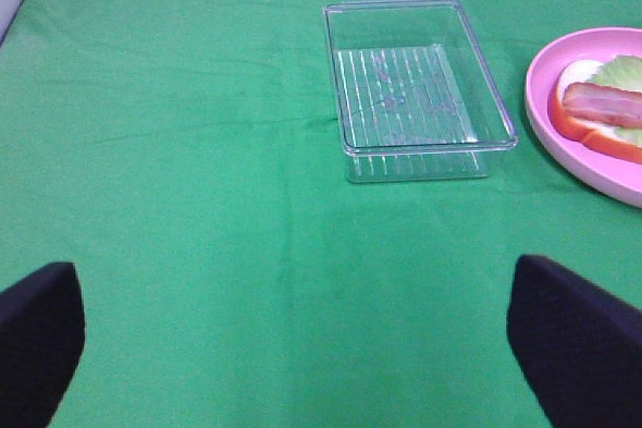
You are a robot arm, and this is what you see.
Operator: The plate seen at [617, 178]: how far in front of the fingers, along the direction the hand points?
Robot: ~299 millimetres
Operator: For alignment with the bacon seen at [588, 101], is a rightward move of the end effector required?
Robot: yep
Operator: Estimate how far the crust seen at [566, 124] sits to the left or right of the gripper tips.
Robot: right: 237 millimetres
Operator: I'm aiming for the plate seen at [617, 178]: left or right from here?
Robot: right
Operator: How far does the TCP still need to travel forward to reach the level of the crust seen at [566, 124]?
Robot: ~337 millimetres
